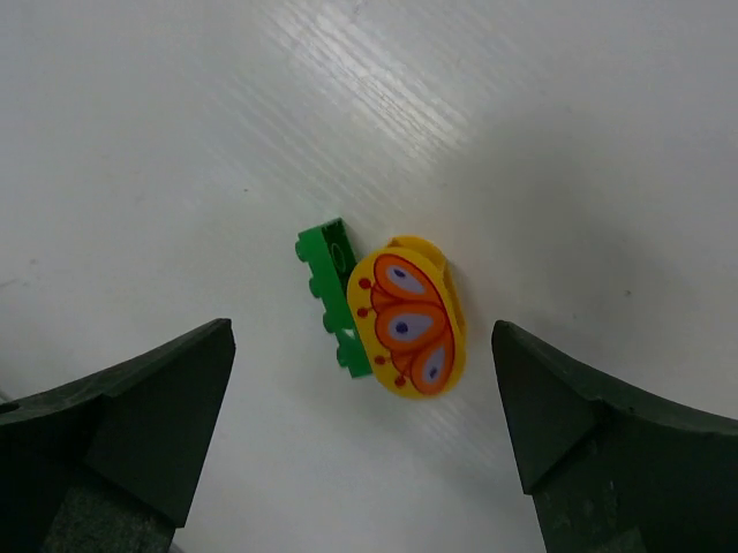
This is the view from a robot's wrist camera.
Question: Pixel (393, 80): less than 40 cm from camera? Answer in JSON.
Answer: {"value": true}

Question: At what distance from the camera does pixel (328, 336) appear? Answer in cm. Answer in JSON.
Answer: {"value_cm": 21.9}

Question: Along the viewing direction, how far away is pixel (665, 153)? Answer in cm. Answer in JSON.
Answer: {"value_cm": 17.3}

Question: Estimate the distance that separates pixel (152, 28) and pixel (179, 227). Answer in cm. Answer in JSON.
Answer: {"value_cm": 9.0}

